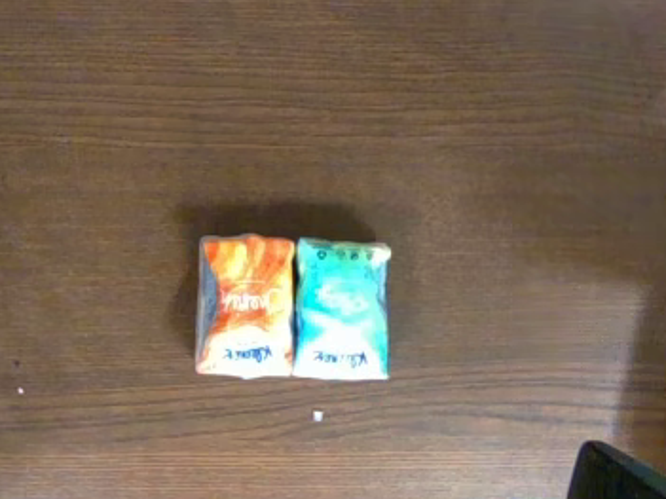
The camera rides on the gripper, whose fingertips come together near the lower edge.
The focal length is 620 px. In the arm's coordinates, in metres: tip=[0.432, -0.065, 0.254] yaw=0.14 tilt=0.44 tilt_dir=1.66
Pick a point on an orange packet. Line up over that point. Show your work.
Orange packet: pixel (245, 274)
Going straight down, the gripper lands at: (256, 318)
Gap right in the image: about -0.007 m
Gap up in the image: about 0.023 m
Image right, in the arm's axes = (cos(yaw), sin(yaw)) = (cos(0.14), sin(0.14)) = (0.990, 0.140)
Image up, in the arm's axes = (-sin(yaw), cos(yaw)) = (-0.140, 0.990)
Move = gap right * image right + gap up * image up = -0.007 * (0.990, 0.140) + 0.023 * (-0.140, 0.990) = (-0.010, 0.022) m
Goal = tip + move = (0.432, -0.065) + (-0.010, 0.022) = (0.422, -0.043) m
Distance to move = sqrt((-0.010)^2 + 0.022^2) = 0.024 m
Lined up already (within 0.02 m)? 0.024 >= 0.02, so no
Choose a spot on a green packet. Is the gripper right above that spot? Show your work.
Green packet: pixel (342, 268)
Going straight down, the gripper lands at: (256, 318)
Gap right in the image: about 0.044 m
Gap up in the image: about 0.027 m
Image right, in the arm's axes = (cos(yaw), sin(yaw)) = (cos(0.14), sin(0.14)) = (0.990, 0.140)
Image up, in the arm's axes = (-sin(yaw), cos(yaw)) = (-0.140, 0.990)
Move = gap right * image right + gap up * image up = 0.044 * (0.990, 0.140) + 0.027 * (-0.140, 0.990) = (0.040, 0.033) m
Goal = tip + move = (0.432, -0.065) + (0.040, 0.033) = (0.472, -0.032) m
Distance to move = sqrt(0.040^2 + 0.033^2) = 0.052 m
Lined up (within 0.02 m)? 0.052 >= 0.02, so no
